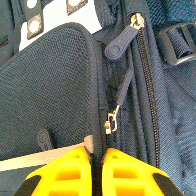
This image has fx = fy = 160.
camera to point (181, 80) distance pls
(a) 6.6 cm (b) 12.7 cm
b
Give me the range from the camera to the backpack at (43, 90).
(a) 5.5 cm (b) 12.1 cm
b
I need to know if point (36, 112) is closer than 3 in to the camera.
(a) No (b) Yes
a
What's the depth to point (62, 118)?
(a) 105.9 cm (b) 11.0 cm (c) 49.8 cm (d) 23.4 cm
b
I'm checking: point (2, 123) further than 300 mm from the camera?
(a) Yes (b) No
b
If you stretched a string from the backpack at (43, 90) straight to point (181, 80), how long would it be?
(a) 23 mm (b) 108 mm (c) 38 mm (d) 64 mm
b
